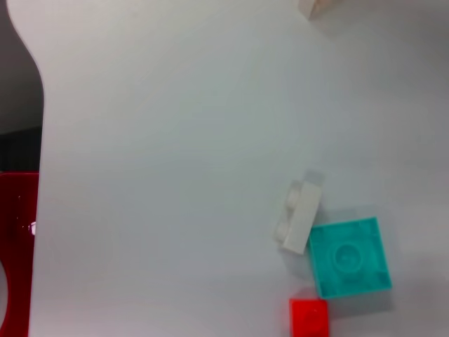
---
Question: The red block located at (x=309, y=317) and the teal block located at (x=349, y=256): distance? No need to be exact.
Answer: About 3 centimetres

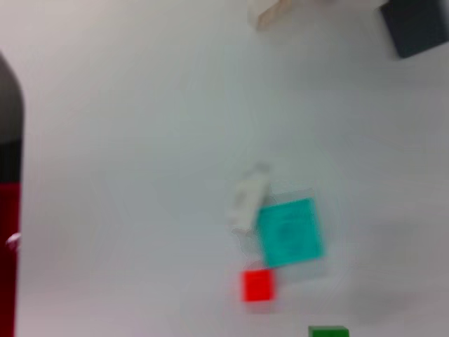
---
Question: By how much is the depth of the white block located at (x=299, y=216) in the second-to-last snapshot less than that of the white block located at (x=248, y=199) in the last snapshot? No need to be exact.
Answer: 4 centimetres

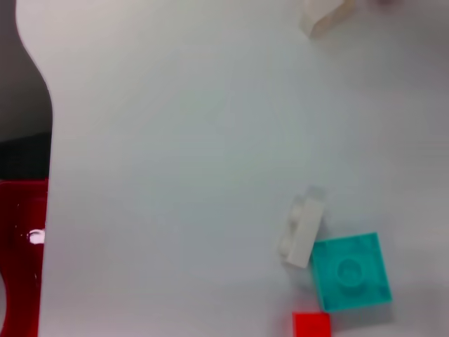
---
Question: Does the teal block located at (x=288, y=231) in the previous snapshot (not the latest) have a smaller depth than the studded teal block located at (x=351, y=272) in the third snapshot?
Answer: No

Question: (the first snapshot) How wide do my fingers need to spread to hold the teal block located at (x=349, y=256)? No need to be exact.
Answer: About 3 centimetres

